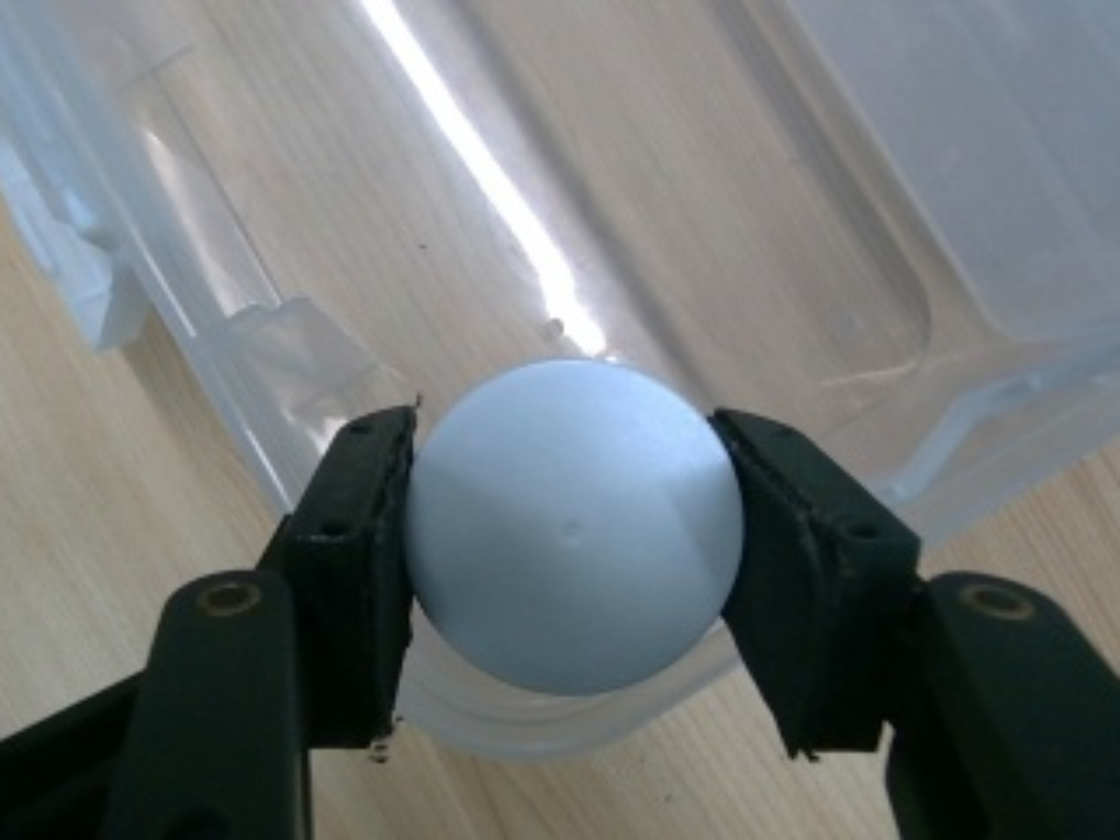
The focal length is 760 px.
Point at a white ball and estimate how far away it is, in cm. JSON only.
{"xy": [575, 509], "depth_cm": 8.4}
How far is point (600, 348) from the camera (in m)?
0.238
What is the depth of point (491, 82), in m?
0.243
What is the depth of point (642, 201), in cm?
24.1
